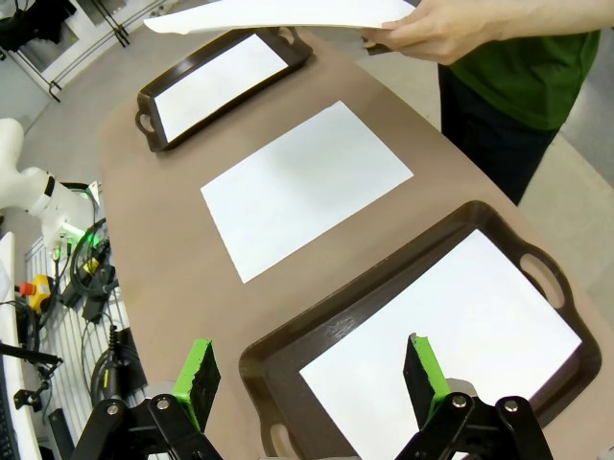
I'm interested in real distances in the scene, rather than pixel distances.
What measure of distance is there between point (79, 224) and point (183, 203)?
0.437 m

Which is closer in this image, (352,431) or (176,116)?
(352,431)

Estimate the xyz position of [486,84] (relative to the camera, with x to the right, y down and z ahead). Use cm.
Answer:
(32.2, -28.5, 52.4)

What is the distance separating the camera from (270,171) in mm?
565

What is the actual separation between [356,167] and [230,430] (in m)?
0.424

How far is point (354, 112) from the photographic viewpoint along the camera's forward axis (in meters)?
0.569

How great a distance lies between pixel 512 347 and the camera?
35.3 centimetres

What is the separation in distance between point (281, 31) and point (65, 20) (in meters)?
4.274

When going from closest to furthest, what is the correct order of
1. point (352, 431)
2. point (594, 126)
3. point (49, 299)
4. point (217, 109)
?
point (352, 431)
point (217, 109)
point (49, 299)
point (594, 126)

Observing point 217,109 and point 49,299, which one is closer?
point 217,109

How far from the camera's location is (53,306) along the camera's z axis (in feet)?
2.486

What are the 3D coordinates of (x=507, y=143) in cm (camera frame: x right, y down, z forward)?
(40.6, -20.2, 60.6)

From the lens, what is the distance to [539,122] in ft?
1.650

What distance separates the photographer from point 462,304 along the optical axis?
39.3 cm

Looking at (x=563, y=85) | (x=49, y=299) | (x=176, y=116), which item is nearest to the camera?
(x=563, y=85)

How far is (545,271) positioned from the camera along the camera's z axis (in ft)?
1.200

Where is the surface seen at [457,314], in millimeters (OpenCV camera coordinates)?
(181, 88, 390)

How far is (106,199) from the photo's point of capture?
0.666 metres

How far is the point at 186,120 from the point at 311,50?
0.301 m

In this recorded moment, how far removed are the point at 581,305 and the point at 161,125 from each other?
84.7 cm

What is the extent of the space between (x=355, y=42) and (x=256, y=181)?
192.9cm

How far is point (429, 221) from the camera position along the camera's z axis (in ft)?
1.492

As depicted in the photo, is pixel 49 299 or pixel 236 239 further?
pixel 49 299
